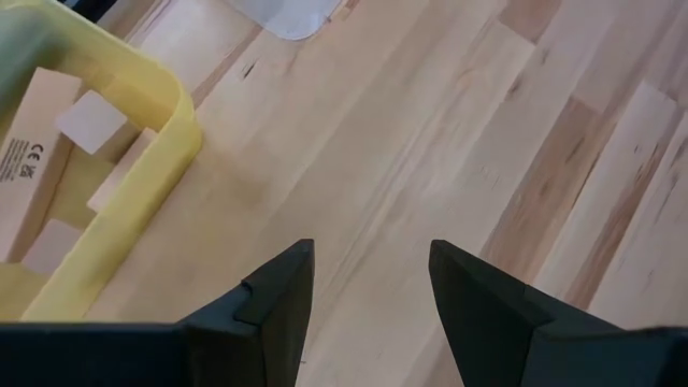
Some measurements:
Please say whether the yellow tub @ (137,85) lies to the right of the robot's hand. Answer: no
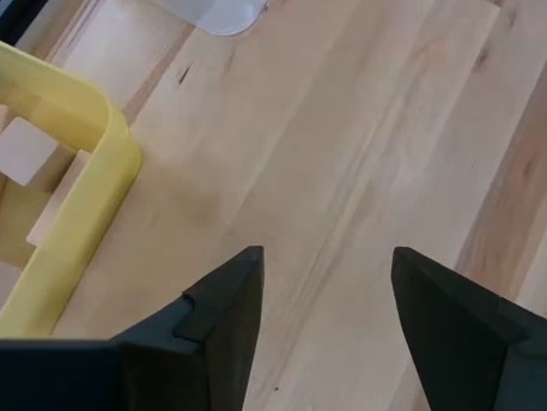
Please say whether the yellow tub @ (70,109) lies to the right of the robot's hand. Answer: no
